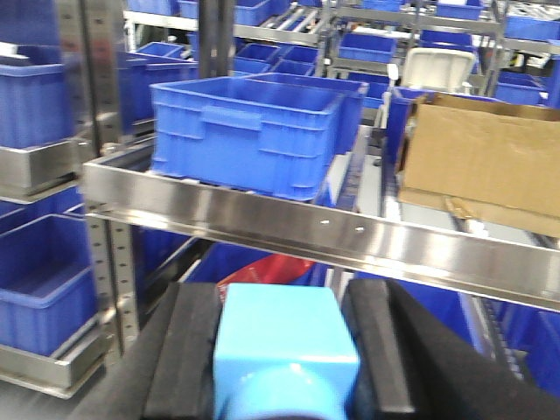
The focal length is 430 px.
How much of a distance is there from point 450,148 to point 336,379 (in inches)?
31.34

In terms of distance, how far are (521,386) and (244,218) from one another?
2.265 feet

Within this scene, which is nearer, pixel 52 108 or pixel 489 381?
pixel 489 381

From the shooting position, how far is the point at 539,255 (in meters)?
0.666

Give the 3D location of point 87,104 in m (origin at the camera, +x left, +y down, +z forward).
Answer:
(0.377, -0.183, 0.876)

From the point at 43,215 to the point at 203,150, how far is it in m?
1.000

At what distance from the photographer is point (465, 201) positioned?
0.824 m

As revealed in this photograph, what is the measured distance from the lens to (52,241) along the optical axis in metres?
1.572

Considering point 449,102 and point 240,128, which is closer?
point 240,128

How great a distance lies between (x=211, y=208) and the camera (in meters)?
0.763

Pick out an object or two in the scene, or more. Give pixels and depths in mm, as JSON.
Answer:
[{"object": "light blue block", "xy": [284, 351], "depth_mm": 86}]

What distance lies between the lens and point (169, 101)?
78.3 cm

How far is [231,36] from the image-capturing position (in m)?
1.321

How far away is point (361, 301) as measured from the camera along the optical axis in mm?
101

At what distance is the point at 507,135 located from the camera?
76.6cm

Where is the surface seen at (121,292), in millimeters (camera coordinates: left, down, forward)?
(384, 238, 1086)

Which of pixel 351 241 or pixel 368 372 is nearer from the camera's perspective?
pixel 368 372

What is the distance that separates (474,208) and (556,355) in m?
0.566
